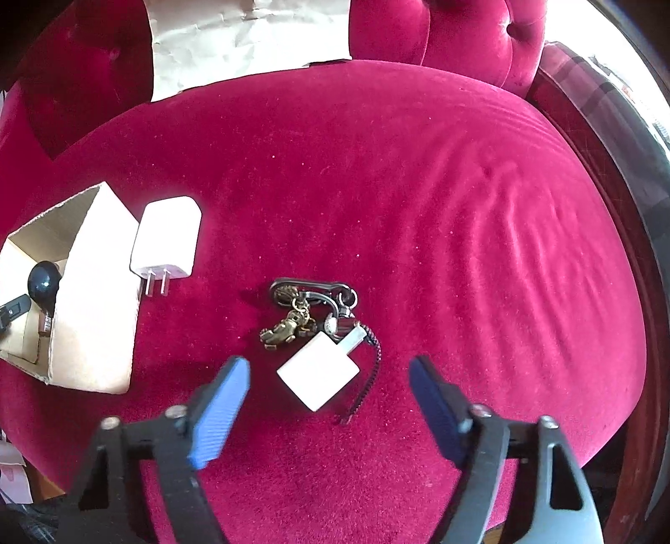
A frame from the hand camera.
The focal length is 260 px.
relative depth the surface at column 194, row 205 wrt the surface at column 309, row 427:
25 millimetres.
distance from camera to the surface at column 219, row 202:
173 millimetres.
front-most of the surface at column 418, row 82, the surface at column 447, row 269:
The surface at column 447, row 269.
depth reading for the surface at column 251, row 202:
174 millimetres.
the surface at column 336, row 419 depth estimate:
129 millimetres.
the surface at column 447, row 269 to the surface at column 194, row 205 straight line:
178 millimetres.
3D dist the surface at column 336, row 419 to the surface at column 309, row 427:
15 millimetres.
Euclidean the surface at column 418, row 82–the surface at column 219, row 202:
299 millimetres.
